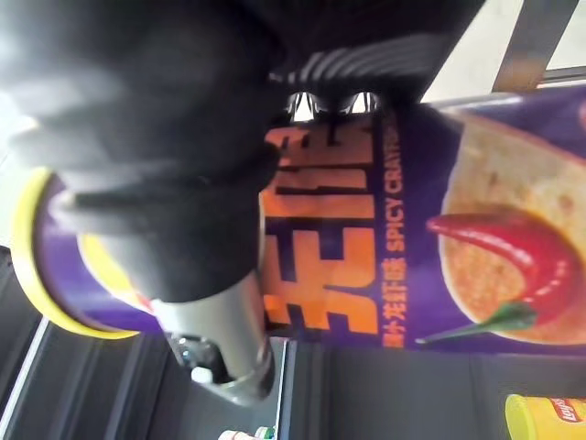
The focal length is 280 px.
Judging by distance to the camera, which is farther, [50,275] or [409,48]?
[50,275]

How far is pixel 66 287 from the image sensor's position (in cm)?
9.5

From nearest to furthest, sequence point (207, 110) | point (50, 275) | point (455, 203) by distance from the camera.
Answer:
point (207, 110)
point (455, 203)
point (50, 275)

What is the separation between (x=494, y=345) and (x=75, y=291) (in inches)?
5.18

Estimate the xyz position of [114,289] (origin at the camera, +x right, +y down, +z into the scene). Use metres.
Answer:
(-0.058, 0.020, 0.094)

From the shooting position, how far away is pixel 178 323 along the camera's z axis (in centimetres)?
6.9

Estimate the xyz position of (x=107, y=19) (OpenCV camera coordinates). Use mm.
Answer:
(-23, -27, 36)

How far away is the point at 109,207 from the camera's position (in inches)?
2.04

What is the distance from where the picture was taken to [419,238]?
7.2 centimetres

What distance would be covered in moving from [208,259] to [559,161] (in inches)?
3.37

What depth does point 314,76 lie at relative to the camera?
7.2 centimetres

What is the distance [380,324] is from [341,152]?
50mm

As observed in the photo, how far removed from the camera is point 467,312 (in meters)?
0.07

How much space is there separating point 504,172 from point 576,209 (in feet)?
0.06

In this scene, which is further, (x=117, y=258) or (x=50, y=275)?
(x=50, y=275)

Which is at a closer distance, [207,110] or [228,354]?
[207,110]

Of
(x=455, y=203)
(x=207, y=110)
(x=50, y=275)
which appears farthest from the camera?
(x=50, y=275)

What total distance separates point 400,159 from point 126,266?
0.238 ft

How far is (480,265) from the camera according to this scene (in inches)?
2.73

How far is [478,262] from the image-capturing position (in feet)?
0.23

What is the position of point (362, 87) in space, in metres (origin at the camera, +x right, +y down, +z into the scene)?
(0.022, -0.040, 0.077)

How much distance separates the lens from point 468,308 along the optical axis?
7.2 cm

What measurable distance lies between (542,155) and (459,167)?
1.8 cm
